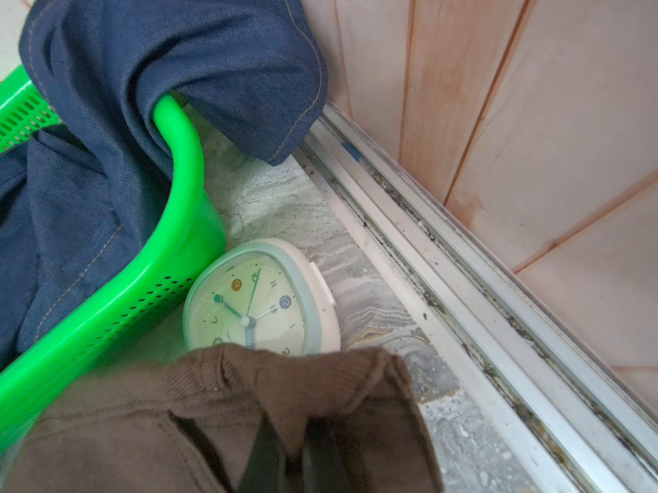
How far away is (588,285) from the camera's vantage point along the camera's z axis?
174mm

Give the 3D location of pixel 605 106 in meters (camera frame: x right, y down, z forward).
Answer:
(0.096, -0.046, 0.113)

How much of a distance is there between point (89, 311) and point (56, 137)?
17.2cm

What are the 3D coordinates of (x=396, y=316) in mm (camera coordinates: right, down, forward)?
(41, 41, 184)

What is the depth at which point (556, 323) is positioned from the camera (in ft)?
0.695

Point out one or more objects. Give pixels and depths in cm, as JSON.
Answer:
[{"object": "pale clock", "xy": [262, 299], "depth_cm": 17.2}, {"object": "basket wall", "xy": [151, 307], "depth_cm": 17.3}]

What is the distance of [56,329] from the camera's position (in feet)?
0.375

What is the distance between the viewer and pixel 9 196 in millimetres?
238

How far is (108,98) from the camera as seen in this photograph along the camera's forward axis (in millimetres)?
145

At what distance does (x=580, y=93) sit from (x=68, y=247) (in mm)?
313

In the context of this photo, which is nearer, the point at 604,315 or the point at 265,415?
the point at 265,415

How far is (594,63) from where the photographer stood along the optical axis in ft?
0.353

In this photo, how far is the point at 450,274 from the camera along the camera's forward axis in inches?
9.06

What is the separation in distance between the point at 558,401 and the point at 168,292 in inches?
10.19

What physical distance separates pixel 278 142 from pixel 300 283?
0.113 meters

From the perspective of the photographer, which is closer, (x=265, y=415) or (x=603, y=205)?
(x=265, y=415)

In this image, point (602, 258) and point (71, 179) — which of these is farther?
point (71, 179)

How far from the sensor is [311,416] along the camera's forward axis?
7.7 centimetres
